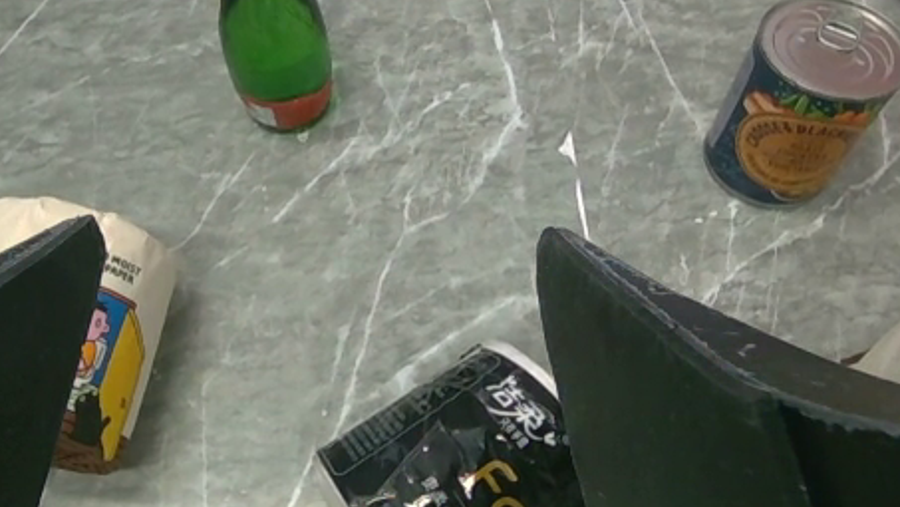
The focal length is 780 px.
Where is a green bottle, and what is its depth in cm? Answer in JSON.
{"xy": [273, 26], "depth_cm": 46.1}
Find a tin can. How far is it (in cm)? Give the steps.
Pixel: (823, 64)
Edges: (757, 204), (856, 5)
Apparent size = √((856 - 757)² + (204 - 5)²) = 222 px
True size ≈ 12.4 cm
Depth = focal length × true size / apparent size = 780 × 12.4 / 222 = 43.6 cm
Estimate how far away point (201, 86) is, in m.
0.566
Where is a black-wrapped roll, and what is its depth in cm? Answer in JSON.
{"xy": [453, 488], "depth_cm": 30.4}
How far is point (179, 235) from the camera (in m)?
0.495
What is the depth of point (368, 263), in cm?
47.3
